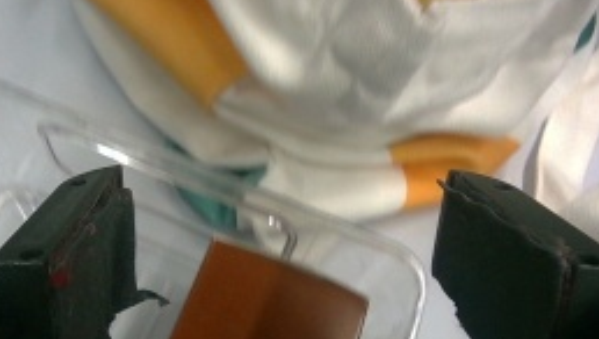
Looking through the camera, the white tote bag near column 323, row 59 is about 14.1cm away.
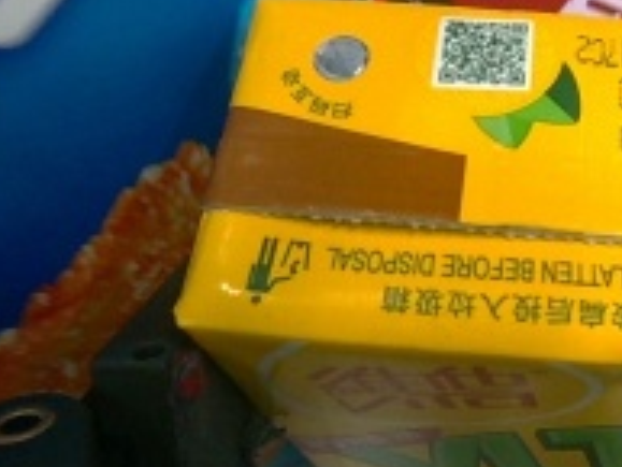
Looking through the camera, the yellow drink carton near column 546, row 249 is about 5.4cm away.
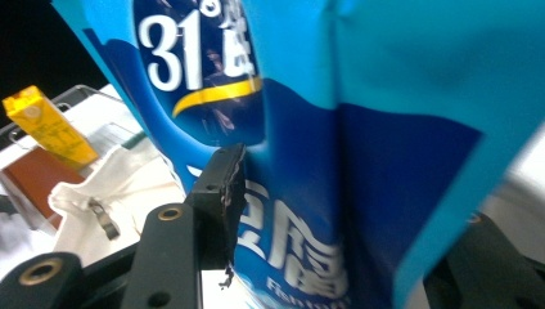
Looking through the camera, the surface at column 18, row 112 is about 33.3cm away.
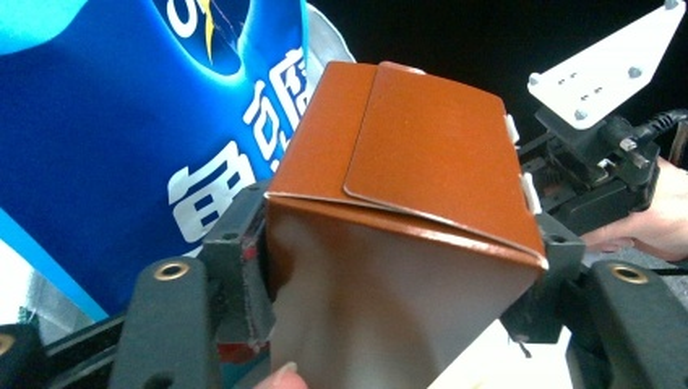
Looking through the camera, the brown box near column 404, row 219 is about 6.9cm away.
